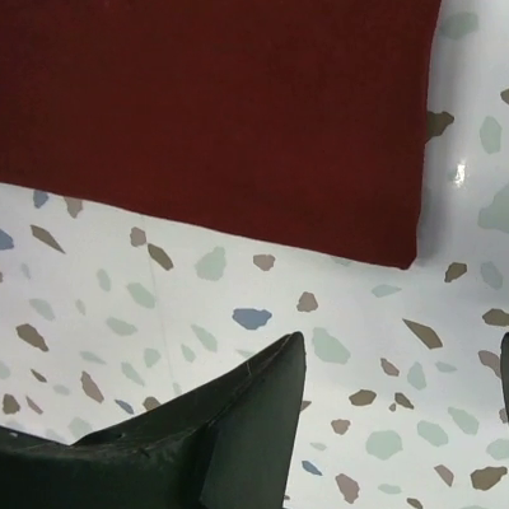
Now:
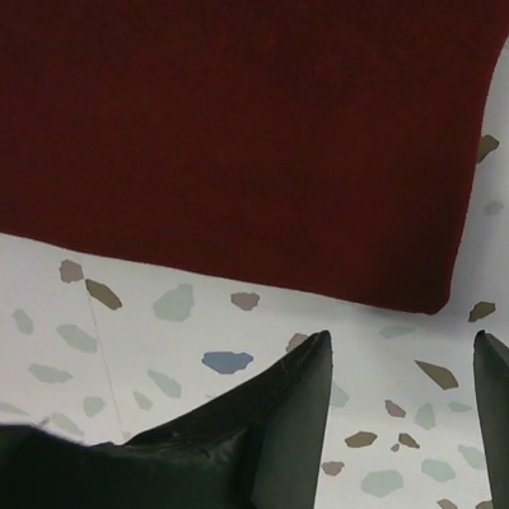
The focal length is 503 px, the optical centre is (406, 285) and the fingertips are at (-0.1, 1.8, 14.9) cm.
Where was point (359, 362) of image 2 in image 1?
[356, 319]
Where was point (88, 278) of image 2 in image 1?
[149, 242]
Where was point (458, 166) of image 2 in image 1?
[407, 138]
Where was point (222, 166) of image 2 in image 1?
[241, 144]
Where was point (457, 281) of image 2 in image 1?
[430, 243]
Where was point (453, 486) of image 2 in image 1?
[448, 451]
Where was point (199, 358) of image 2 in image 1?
[230, 314]
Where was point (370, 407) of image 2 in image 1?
[368, 365]
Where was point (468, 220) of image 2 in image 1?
[426, 187]
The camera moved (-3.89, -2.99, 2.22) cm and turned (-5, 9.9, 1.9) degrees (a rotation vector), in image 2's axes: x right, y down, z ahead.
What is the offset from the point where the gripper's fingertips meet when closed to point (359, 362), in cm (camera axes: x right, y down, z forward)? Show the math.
Match in image 1: (356, 319)
Lens distortion: small
With the camera's turn undone = (356, 319) rotated by (5, -9.9, -1.9) degrees = (266, 279)
Shift in x = 266 − 359 = -93 px
Pixels from centre = 266 − 406 = -140 px
Depth = (focal length × move right − pixels from centre × move ahead) ÷ shift = (503 × (-3.89) − (-140) × 2.22) ÷ (-93) = (-1956.67 − (-310.8)) ÷ (-93) = -1645.87 ÷ (-93) = 17.7 cm
Right of the camera = (x − centre x) × depth ÷ focal length = (359 − 406) × 17.7 ÷ 503 = -1.7 cm
Down from the camera = (y − centre y) × depth ÷ focal length = (362 − 285) × 17.7 ÷ 503 = 2.7 cm
From the fingertips = (right, down, depth) − fingertips = (-1.7, 2.7, 17.7) − (-0.1, 1.8, 14.9) = (-1.6, 0.9, 2.8) cm
Between the fingers? no
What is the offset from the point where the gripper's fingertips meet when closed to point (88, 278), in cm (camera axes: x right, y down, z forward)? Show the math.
Match in image 1: (149, 242)
Lens distortion: small
With the camera's turn undone = (149, 242) rotated by (5, -9.9, -1.9) degrees = (21, 201)
Shift in y = 201 − 278 = -77 px
Pixels from centre = 201 − 285 = -84 px
Depth = (focal length × move down − pixels from centre × move ahead) ÷ shift = (503 × (-2.99) − (-84) × 2.22) ÷ (-77) = (-1503.97 − (-186.48)) ÷ (-77) = -1317.49 ÷ (-77) = 17.1 cm
Right of the camera ≈ -11.0 cm
Down from the camera ≈ -0.3 cm
From the fingertips = (right, down, depth) − fingertips = (-11.0, -0.3, 17.1) − (-0.1, 1.8, 14.9) = (-10.9, -2.1, 2.2) cm
Between the fingers? no
